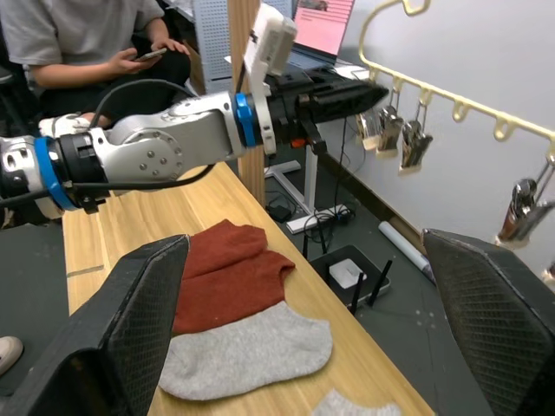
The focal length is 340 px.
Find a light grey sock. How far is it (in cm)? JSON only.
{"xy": [274, 346], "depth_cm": 35.3}
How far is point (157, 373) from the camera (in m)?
0.08
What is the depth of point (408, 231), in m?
1.35
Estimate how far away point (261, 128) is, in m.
0.28
